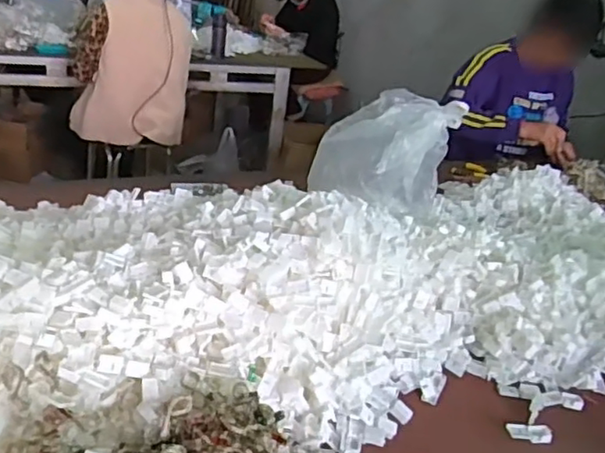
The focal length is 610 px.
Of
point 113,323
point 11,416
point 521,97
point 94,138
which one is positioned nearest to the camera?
point 11,416

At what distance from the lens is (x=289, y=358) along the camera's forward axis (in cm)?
76.6

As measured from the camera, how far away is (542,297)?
39.34 inches

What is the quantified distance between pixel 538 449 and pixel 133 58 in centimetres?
199.2

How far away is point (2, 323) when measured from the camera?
614 mm

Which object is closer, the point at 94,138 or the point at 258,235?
the point at 258,235

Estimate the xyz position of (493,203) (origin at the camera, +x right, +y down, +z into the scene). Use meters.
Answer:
(0.451, -0.054, 1.491)

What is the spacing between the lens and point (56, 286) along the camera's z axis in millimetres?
687

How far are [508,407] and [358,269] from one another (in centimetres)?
27.6

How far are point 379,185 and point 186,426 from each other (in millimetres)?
693

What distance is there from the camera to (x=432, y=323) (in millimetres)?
935

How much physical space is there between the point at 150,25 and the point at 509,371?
6.165ft

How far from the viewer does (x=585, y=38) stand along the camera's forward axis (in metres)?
1.863

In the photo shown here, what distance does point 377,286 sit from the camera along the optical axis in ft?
2.846

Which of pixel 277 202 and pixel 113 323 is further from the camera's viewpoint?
pixel 277 202

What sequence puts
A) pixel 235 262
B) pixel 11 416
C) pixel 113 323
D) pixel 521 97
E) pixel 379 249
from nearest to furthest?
1. pixel 11 416
2. pixel 113 323
3. pixel 235 262
4. pixel 379 249
5. pixel 521 97

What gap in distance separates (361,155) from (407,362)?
1.533 ft

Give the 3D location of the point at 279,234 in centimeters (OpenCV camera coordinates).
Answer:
(-3.3, 1.1, 85.5)

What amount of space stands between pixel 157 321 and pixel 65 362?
0.122 meters

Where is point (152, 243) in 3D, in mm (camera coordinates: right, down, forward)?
(-214, 24, 862)

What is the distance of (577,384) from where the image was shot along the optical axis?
917mm

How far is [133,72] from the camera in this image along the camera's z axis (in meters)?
2.313

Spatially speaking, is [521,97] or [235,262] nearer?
[235,262]
